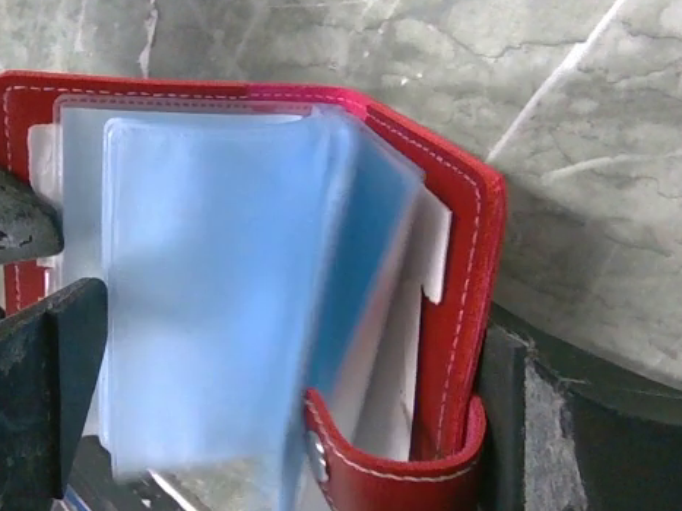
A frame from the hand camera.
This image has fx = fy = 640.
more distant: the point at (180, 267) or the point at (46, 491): The point at (180, 267)
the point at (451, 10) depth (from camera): 14 centimeters
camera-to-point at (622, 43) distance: 12 centimeters
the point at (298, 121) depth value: 14 centimeters
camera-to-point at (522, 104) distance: 14 centimeters
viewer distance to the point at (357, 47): 16 centimeters
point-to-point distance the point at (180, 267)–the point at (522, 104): 8 centimeters
